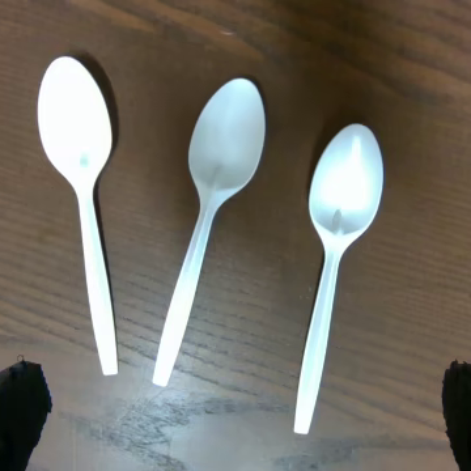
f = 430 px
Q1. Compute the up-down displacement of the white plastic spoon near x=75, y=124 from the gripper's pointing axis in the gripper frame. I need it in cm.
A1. up by 2.7

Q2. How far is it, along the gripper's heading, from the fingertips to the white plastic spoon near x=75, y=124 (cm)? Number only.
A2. 15.4

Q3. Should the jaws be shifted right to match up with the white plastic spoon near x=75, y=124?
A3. no

